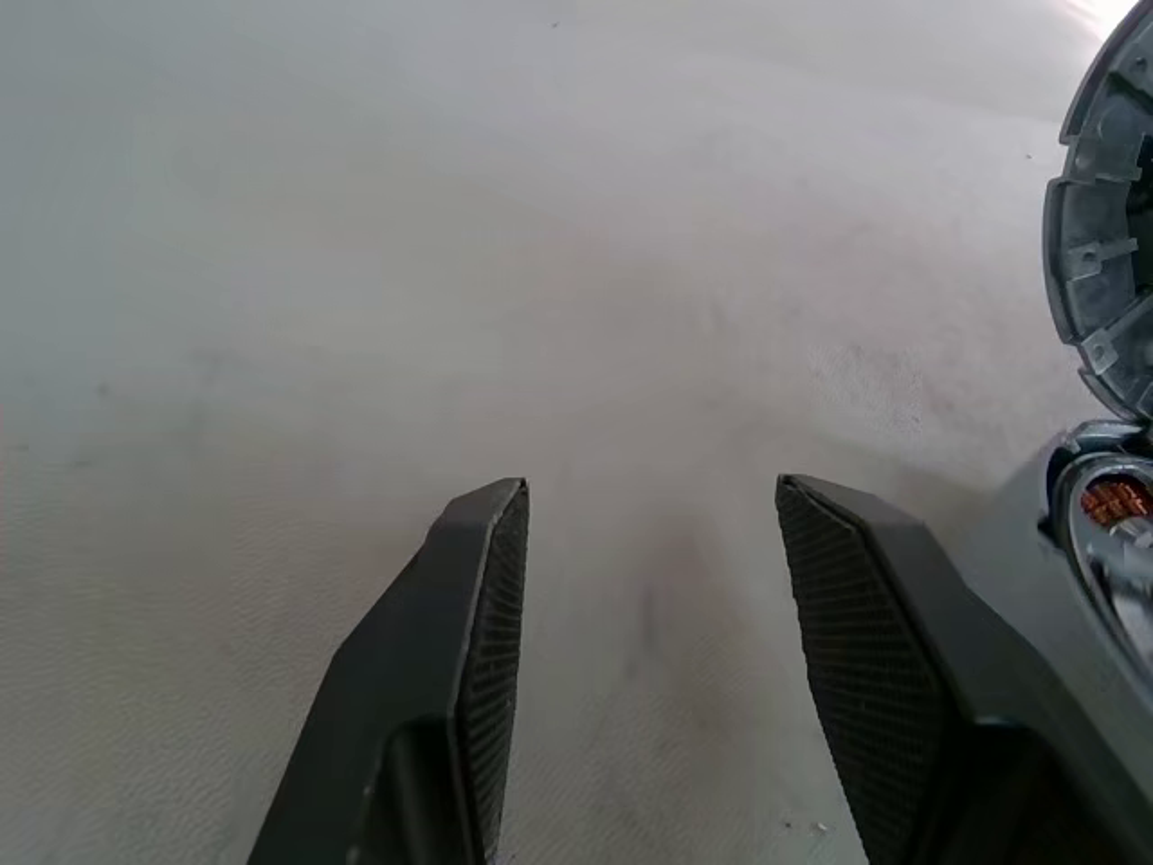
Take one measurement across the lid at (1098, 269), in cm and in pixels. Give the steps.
Physical size ≈ 5.4 cm
Edges: (1098, 56), (1098, 397)
Apparent size = 397 - 56 = 341 px
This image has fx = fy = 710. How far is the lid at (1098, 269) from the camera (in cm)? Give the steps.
Depth = focal length × physical size / apparent size = 710 × 5.4 / 341 = 11.2 cm
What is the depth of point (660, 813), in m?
0.09
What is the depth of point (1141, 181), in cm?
11.0
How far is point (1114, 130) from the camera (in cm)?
10.9
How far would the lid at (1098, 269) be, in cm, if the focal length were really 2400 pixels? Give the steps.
Depth = focal length × physical size / apparent size = 2400 × 5.4 / 341 = 38.0 cm
